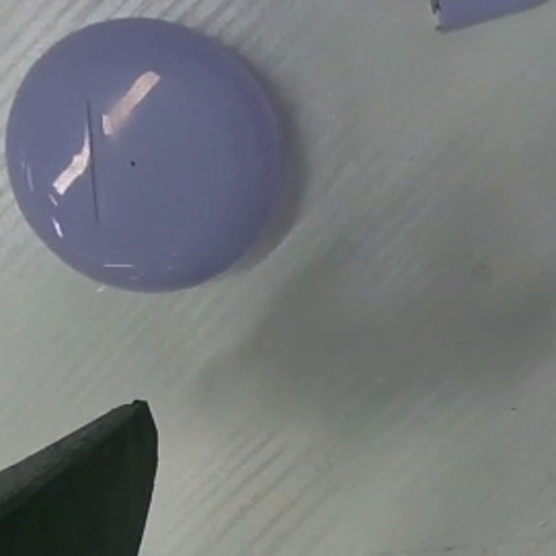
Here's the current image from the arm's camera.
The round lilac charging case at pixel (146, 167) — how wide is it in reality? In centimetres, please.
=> Around 4.8 cm, I'd say.
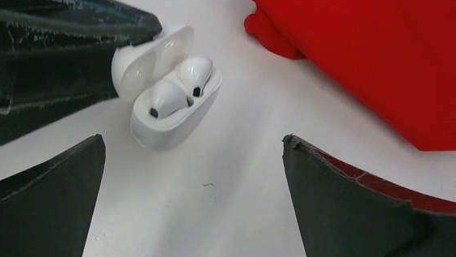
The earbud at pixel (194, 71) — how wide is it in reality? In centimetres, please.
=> Around 1.3 cm, I'd say.
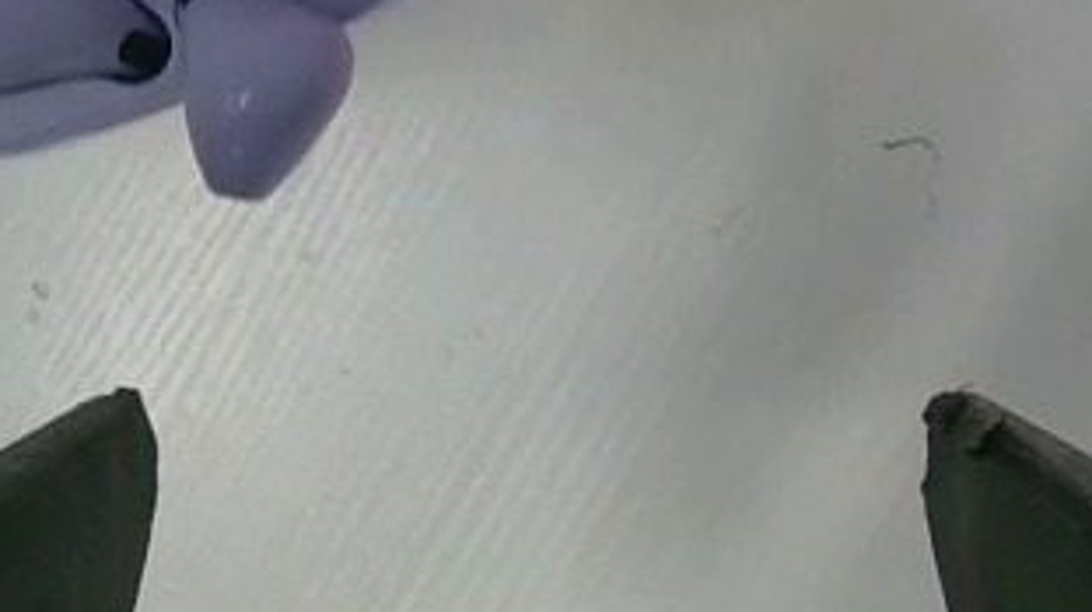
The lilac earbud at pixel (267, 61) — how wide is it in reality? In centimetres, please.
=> Around 1.2 cm, I'd say.
